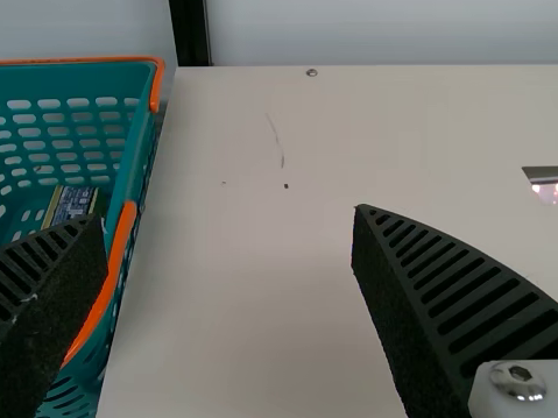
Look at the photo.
Which is nearer to the camera, would you say: the teal basket at pixel column 131, row 160 or the point at column 235, row 30? teal basket at pixel column 131, row 160
For this photo, is the point at column 104, row 344 or the point at column 532, row 222 closer to the camera? point at column 104, row 344
How far is the point at column 15, row 140 from me, looking through this camera (cm)? Round it. Digits only. 50
From where this photo was taken, how far away is the point at column 464, row 302 (cm)? Round it. Digits only. 9
Is the point at column 238, row 32 less than 40 cm from the camera? nope
